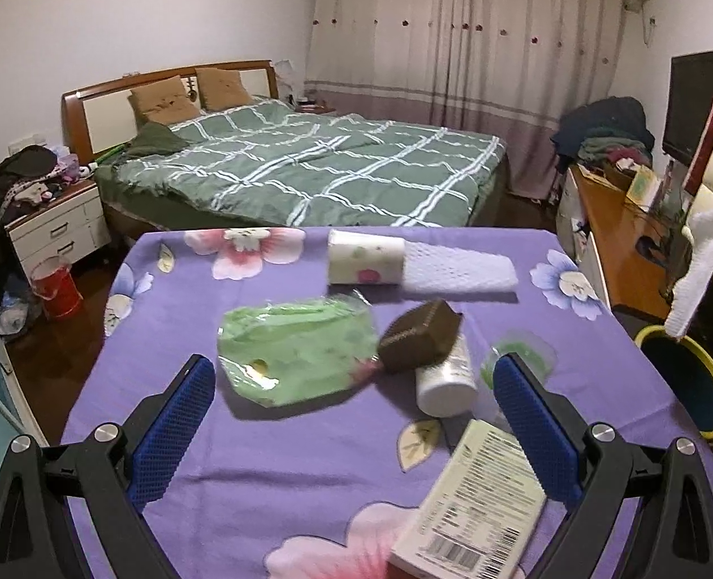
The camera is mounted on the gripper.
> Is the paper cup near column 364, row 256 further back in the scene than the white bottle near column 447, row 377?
yes
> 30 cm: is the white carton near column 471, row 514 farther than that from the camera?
no
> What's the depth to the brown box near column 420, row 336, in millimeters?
about 265 mm
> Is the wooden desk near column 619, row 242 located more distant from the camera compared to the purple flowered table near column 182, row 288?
yes
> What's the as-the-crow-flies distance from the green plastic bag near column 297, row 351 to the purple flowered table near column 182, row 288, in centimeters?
about 19.3 cm
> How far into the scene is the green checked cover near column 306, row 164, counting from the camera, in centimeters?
about 132.8 cm
